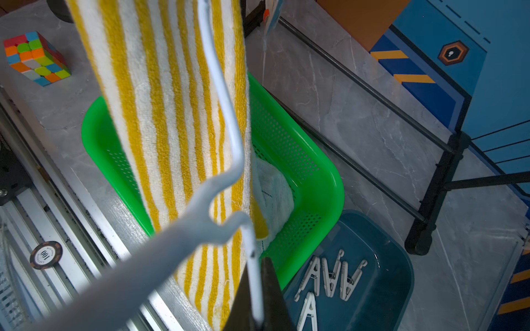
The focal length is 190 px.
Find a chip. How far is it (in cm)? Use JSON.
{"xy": [45, 255], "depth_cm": 30.8}
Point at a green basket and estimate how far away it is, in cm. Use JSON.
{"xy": [332, 177], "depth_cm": 30.0}
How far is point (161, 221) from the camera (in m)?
0.147
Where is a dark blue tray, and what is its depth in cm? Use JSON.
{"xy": [387, 286], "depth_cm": 33.4}
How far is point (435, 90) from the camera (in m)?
0.450
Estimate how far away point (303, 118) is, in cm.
43.3
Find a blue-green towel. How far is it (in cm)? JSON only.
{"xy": [275, 191], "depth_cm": 35.3}
